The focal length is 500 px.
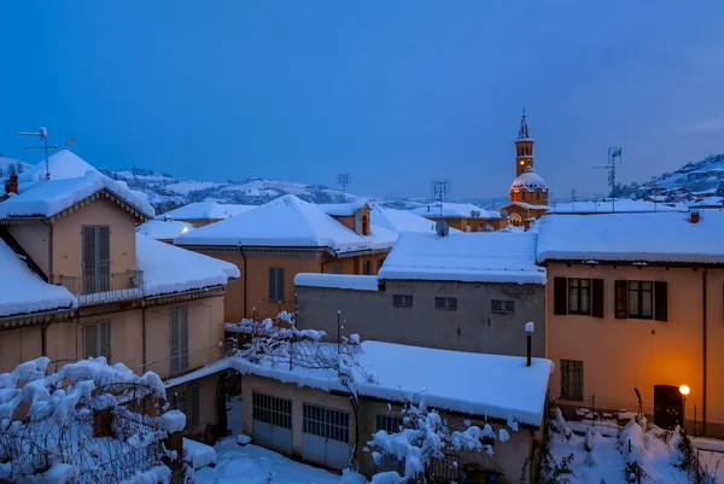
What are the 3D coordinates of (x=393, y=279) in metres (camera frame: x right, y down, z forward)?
(1.25, 1.46, 19.61)

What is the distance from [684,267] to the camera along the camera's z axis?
55.3 ft

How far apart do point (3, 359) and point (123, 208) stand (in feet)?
17.2

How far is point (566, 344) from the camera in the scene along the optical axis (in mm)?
18422

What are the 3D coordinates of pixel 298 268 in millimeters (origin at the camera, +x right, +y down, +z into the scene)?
(-3074, 1288, 24438)

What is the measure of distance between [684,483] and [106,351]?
1590 centimetres

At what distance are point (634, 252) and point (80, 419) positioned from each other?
16.9 metres

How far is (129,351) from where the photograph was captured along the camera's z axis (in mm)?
15438

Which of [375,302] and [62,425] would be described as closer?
[62,425]

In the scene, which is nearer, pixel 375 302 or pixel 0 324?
pixel 0 324

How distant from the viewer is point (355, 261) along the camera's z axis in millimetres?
27484

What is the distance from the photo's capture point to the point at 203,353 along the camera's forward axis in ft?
59.0

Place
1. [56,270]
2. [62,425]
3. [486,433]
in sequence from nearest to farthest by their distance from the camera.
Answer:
[62,425], [486,433], [56,270]

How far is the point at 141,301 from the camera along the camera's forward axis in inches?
606

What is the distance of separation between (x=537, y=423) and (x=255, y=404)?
9.39m

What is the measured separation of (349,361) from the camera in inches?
592

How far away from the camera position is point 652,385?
1744cm

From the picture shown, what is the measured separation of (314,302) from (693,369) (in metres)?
13.9

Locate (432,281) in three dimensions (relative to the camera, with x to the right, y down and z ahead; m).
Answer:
(2.68, 1.51, 19.11)

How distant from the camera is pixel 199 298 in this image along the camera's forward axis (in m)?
17.9

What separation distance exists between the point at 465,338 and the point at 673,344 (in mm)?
6989

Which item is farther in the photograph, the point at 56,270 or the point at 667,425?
the point at 667,425

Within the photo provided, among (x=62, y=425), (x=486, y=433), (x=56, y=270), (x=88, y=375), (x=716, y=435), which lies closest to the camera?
(x=62, y=425)
